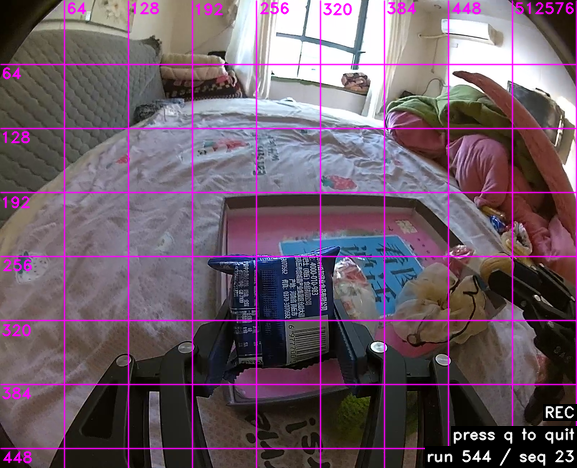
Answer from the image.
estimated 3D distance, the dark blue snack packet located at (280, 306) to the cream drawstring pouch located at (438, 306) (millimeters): 136
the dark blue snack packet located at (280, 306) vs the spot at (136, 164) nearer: dark blue snack packet located at (280, 306)
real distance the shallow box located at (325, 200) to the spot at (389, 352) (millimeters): 245
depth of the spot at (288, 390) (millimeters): 132
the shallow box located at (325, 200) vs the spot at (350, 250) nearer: spot at (350, 250)
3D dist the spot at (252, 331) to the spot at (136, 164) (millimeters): 434
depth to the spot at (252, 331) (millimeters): 92
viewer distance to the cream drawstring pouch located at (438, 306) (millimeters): 144
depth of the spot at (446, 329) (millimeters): 123
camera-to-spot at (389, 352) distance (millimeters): 71
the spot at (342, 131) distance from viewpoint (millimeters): 698
